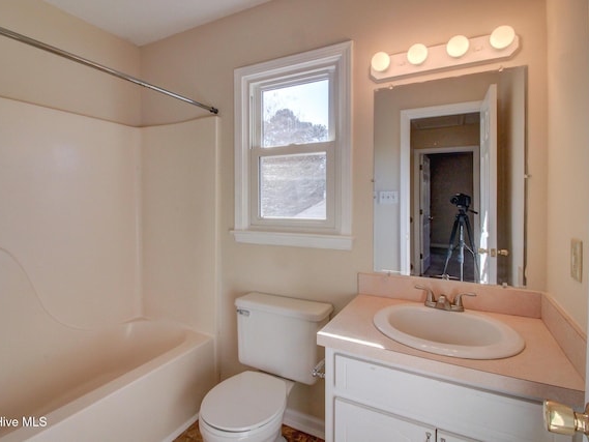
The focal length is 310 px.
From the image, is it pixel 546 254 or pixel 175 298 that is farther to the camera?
pixel 175 298

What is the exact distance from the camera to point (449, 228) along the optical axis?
1.51m

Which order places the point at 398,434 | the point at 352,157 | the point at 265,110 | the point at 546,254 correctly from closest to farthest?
the point at 398,434, the point at 546,254, the point at 352,157, the point at 265,110

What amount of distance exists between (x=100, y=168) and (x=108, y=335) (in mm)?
1175

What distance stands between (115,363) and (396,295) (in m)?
1.93

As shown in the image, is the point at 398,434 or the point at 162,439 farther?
the point at 162,439

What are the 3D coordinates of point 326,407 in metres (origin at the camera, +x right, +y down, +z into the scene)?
(0.12, 0.73, 1.20)

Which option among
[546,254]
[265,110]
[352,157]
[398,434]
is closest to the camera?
[398,434]

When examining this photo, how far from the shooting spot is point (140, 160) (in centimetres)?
232

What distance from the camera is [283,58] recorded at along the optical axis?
5.88 feet

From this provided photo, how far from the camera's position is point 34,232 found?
1.76 m

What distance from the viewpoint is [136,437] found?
155 centimetres

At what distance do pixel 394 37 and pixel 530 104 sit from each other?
2.22 feet

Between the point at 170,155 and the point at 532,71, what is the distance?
6.83ft

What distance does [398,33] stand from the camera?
153 centimetres

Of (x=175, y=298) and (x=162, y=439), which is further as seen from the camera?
(x=175, y=298)

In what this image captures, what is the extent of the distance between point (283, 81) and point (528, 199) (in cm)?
142

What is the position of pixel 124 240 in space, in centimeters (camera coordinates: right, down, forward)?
(-127, 15, 226)

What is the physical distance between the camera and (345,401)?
1.16m

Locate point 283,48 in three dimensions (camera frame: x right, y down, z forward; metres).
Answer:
(-0.07, -1.02, 1.81)

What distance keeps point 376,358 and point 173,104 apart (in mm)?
2134

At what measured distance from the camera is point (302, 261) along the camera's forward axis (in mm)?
1806

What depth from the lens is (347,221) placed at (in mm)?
1669
